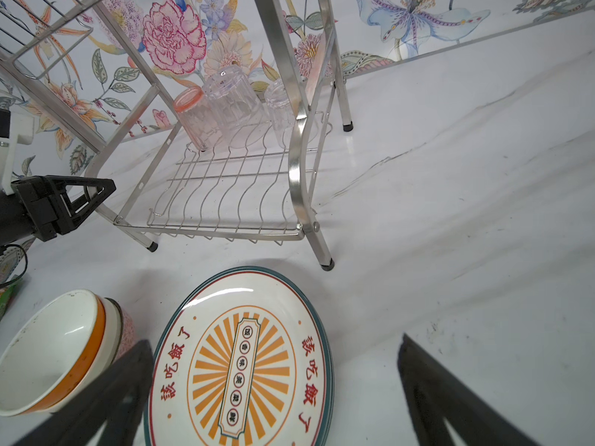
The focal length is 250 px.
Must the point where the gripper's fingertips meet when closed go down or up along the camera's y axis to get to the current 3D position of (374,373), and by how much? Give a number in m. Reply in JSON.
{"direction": "down", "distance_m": 0.083}

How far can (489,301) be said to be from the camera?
0.820 ft

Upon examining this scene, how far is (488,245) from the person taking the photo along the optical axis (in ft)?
0.897

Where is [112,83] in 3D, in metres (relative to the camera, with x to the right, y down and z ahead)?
(-0.487, -0.343, 0.595)

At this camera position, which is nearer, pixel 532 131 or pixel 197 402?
pixel 197 402

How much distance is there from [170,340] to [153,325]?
0.244 ft

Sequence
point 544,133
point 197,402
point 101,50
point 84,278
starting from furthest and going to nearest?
point 101,50 → point 84,278 → point 544,133 → point 197,402

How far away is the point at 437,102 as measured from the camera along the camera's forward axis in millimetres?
390

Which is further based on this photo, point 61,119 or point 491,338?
point 61,119

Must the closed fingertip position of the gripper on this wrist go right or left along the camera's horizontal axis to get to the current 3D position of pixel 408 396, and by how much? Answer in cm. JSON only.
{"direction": "right", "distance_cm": 5.0}

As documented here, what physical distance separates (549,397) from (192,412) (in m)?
0.303

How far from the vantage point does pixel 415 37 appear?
0.479 metres

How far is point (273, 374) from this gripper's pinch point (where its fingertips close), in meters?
0.183

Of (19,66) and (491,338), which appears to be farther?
(19,66)

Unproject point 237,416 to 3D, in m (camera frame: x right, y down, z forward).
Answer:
(-0.060, 0.174, 0.244)

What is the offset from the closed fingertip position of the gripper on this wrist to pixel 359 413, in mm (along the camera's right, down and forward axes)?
(64, 109, 138)

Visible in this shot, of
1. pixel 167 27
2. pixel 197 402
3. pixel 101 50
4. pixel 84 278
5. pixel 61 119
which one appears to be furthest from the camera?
pixel 61 119

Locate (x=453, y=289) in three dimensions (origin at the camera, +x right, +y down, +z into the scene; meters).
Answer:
(0.149, 0.059, 0.262)

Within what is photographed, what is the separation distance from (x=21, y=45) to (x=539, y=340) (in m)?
1.035

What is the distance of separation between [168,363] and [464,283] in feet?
1.061

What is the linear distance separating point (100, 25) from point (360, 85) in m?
0.569

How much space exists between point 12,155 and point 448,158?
524 mm

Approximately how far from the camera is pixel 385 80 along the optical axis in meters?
0.454

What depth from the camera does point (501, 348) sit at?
231 mm

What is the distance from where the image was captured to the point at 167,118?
66.6 cm

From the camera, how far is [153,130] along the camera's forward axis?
2.311 feet

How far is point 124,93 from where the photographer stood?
0.617 meters
